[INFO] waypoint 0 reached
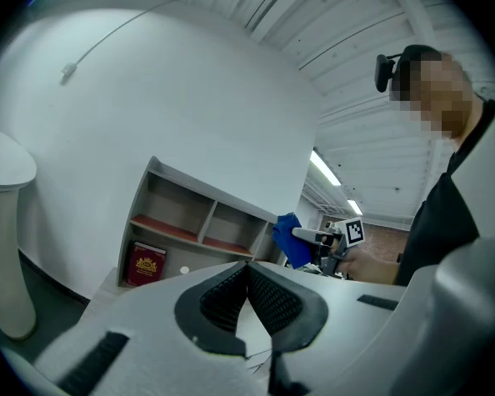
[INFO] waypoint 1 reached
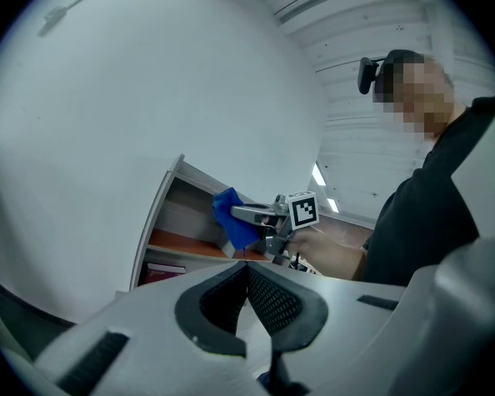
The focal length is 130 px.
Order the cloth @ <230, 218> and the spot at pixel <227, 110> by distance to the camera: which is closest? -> the cloth @ <230, 218>
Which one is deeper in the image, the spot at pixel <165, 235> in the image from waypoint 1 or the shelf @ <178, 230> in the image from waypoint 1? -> the shelf @ <178, 230> in the image from waypoint 1
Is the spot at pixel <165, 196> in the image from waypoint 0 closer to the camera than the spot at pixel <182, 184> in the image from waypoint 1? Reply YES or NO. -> NO
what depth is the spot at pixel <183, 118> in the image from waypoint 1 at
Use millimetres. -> roughly 386 mm
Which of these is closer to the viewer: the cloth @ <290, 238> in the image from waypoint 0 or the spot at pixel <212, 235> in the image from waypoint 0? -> the cloth @ <290, 238> in the image from waypoint 0
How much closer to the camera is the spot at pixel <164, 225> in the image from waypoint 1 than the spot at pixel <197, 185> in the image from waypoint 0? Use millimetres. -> 190 mm
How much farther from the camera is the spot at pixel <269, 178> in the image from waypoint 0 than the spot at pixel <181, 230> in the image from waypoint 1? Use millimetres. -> 372 mm
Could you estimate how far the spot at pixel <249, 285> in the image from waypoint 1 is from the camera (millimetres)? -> roughly 95 mm
